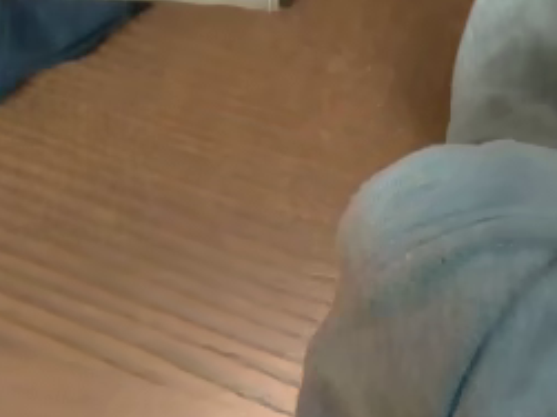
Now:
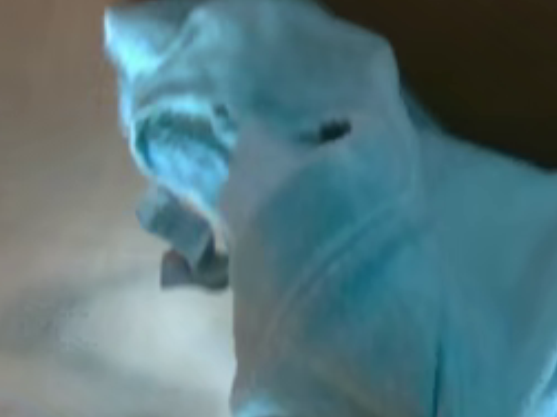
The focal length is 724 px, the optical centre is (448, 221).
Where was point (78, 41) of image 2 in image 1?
[328, 152]
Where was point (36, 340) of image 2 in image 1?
out of view
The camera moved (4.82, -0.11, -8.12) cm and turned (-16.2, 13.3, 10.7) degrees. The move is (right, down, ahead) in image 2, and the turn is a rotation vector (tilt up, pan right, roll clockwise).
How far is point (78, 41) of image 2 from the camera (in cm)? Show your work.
Same point in image 1: (328, 152)
Lens distortion: small
Corrected for the turn = (328, 152) rotated by (16.2, -13.3, -10.7) degrees = (96, -34)
Parallax in y = -34 − 41 = -75 px
Pixels from centre = -34 − 221 = -255 px
Depth = (focal length × move down − pixels from centre × move ahead) / parallax = (724 × (-0.11) − (-255) × (-8.12)) / (-75) = (-79.64 − 2070.6) / (-75) = -2150.24 / (-75) = 28.7 cm
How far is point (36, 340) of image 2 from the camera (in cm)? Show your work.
Same point in image 1: out of view, so can't triangulate
Depth ≈ 31.2 cm
